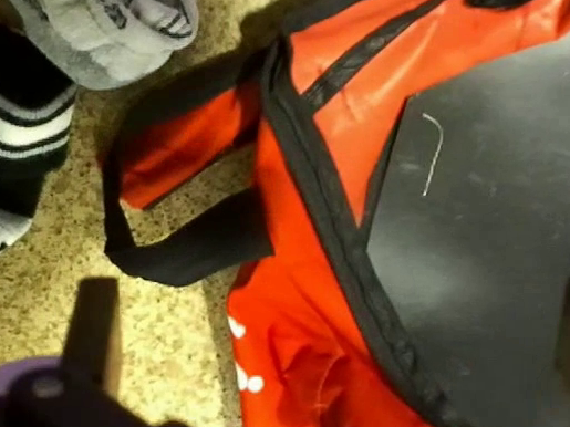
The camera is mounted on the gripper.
sensor-to-spot at 257,417 distance (mm)	462
the spot at 100,48 camera distance (mm)	394
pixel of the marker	No marker in this image.
sensor-to-bag seen at 303,355 distance (mm)	448
